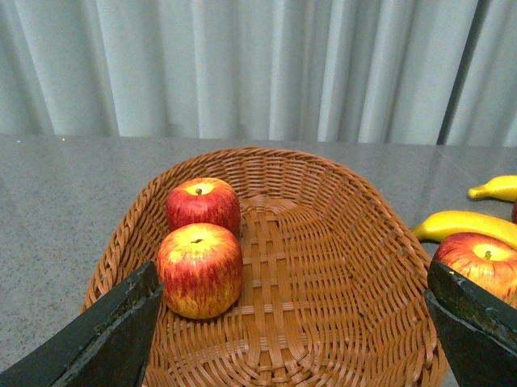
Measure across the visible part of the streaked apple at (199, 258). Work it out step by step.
Real size: about 7.3 cm
Opposite edges: (199, 223), (199, 318)
Size in pixels = 318 - 223 = 95 px
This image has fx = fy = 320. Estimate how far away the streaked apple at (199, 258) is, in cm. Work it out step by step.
Depth = focal length * real size / size in pixels = 320 * 7.3 / 95 = 24.6 cm
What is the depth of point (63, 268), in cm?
32.3
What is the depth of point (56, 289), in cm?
29.8
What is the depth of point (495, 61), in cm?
58.5
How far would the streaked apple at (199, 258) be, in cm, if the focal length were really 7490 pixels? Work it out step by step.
Depth = focal length * real size / size in pixels = 7490 * 7.3 / 95 = 575.5 cm
